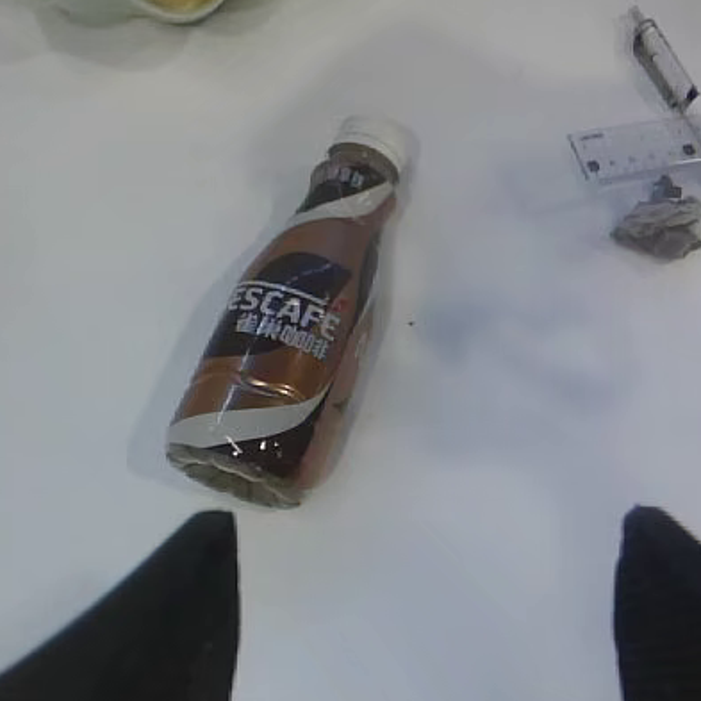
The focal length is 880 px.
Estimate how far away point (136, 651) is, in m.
0.082
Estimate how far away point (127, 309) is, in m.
0.379
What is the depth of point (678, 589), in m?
0.095
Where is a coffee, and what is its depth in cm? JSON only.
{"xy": [284, 343], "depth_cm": 31.5}
